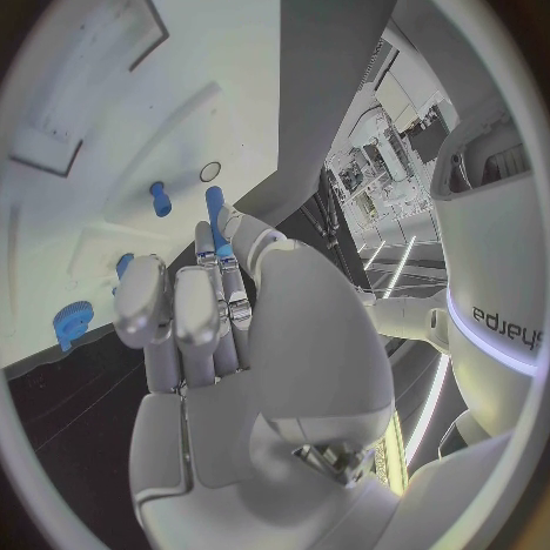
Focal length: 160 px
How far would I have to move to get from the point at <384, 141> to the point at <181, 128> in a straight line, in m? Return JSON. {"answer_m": 3.192}
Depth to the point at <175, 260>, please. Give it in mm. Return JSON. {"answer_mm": 237}
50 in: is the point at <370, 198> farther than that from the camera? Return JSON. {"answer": true}
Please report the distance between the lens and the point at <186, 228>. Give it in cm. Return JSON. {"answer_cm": 18.4}
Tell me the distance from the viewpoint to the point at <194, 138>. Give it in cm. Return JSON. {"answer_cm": 8.9}
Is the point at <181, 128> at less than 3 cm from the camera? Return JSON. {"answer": false}
